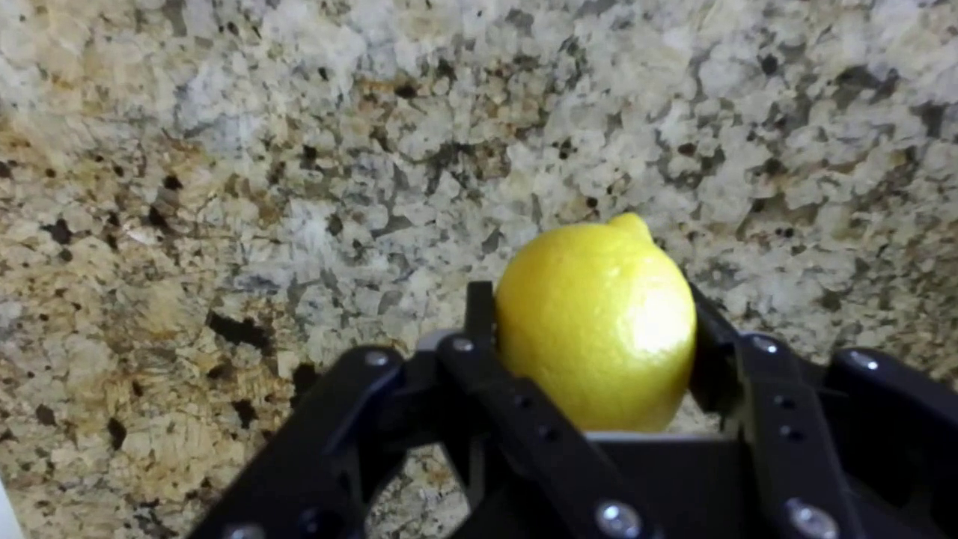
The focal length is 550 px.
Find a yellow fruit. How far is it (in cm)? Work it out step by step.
Location: (593, 294)
Endpoints: (497, 322), (695, 322)
Apparent span = 695 − 497 = 198 px
True span ≈ 5.2 cm
Depth = focal length × true span ÷ apparent span = 550 × 5.2 ÷ 198 = 14.4 cm
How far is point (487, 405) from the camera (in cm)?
9.6
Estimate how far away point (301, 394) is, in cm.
25.6
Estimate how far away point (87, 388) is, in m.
0.26
